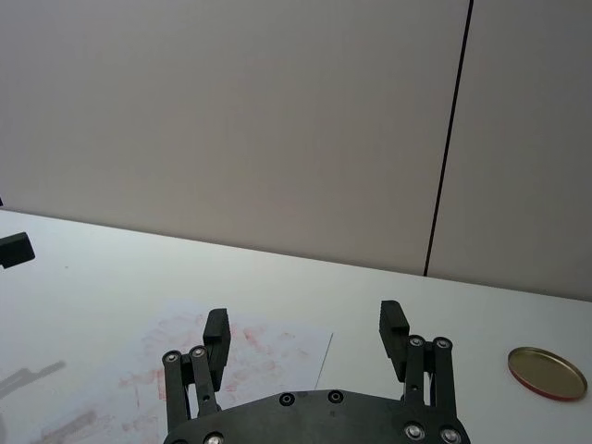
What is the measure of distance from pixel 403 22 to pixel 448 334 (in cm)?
39.2

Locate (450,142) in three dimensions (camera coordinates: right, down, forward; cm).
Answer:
(21.0, -10.8, 49.6)

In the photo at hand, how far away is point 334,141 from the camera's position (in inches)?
21.03

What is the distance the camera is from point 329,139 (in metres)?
0.534

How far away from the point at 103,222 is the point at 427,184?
575mm

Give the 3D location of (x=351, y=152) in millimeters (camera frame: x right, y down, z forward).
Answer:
(79, -102, 532)

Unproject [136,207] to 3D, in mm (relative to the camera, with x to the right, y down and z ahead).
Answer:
(-290, -26, 651)

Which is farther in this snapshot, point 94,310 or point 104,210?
point 104,210

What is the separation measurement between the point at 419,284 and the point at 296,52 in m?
0.371

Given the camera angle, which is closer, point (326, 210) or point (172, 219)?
point (326, 210)

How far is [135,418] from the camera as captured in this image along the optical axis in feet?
0.987

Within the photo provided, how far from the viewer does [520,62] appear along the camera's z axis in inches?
17.55

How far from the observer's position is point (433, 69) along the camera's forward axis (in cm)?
47.4

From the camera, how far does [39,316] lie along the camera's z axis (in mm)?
414

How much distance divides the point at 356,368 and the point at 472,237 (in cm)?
28.6

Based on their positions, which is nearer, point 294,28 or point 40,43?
point 294,28

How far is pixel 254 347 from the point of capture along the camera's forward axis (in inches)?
15.09

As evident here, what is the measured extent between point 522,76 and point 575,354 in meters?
0.333

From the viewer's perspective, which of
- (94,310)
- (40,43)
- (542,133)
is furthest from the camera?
(40,43)

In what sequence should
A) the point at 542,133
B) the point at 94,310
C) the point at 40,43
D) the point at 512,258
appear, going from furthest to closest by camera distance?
1. the point at 40,43
2. the point at 512,258
3. the point at 542,133
4. the point at 94,310

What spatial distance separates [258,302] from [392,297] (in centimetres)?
17.6

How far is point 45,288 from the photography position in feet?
1.526

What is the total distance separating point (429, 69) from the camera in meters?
0.476
